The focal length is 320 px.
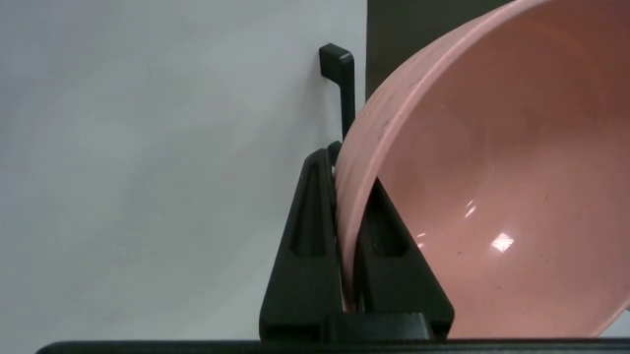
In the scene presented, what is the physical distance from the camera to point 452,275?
0.163 meters

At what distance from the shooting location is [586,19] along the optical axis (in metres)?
0.109

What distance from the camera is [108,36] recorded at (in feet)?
0.444

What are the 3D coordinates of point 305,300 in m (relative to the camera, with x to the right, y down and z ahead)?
(-0.002, 0.024, 0.066)

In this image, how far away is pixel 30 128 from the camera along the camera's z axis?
5.25 inches

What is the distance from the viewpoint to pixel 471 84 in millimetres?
134

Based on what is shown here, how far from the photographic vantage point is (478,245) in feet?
0.547

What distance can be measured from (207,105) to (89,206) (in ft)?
0.262

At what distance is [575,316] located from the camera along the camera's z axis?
0.153 metres

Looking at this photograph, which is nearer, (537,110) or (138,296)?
(537,110)

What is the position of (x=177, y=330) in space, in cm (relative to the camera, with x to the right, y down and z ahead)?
(-10.8, 11.9, 25.4)

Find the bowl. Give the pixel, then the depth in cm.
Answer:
(482, 177), 16.3 cm

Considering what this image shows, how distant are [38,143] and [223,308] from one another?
0.193 m

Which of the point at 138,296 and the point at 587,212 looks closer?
the point at 587,212

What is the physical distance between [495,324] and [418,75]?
0.135 m

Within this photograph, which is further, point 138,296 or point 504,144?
point 138,296

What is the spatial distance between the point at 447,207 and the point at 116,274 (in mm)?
195

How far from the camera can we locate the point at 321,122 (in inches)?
9.81
